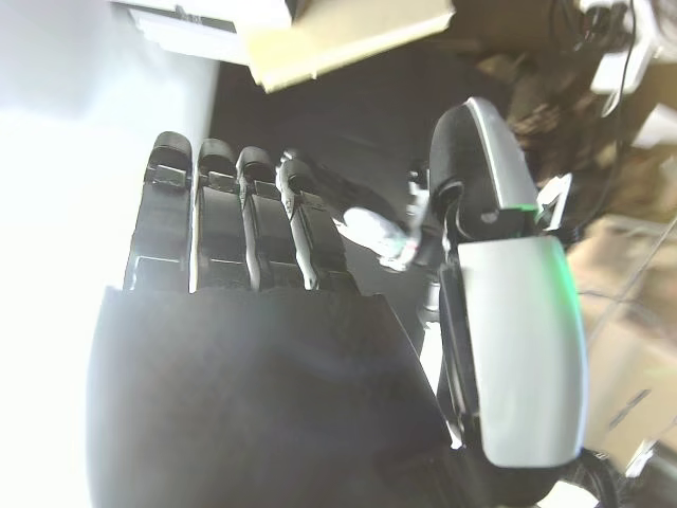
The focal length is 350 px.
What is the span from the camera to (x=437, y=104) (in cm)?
91.2
